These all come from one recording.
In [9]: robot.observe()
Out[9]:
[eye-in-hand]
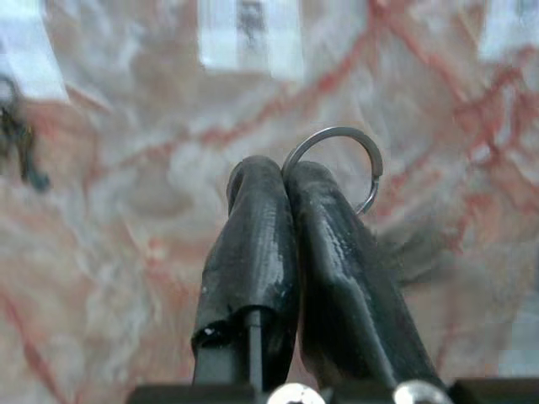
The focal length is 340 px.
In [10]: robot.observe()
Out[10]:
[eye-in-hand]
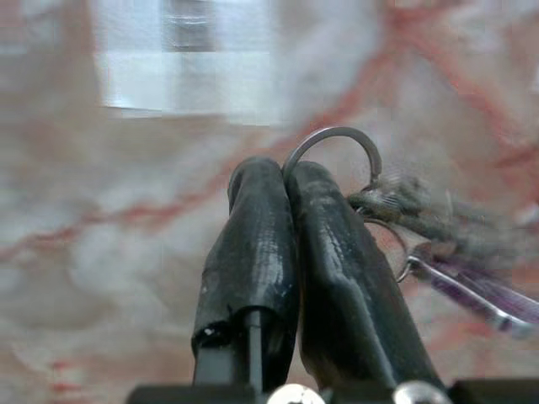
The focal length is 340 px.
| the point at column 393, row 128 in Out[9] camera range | 0.376 m. |
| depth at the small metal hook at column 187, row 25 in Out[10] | 0.173 m. |
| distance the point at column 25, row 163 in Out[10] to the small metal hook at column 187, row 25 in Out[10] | 0.115 m. |
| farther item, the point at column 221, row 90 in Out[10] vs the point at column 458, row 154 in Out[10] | The point at column 458, row 154 in Out[10]. |
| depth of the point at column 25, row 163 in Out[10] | 0.183 m. |
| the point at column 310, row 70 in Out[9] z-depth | 0.332 m. |
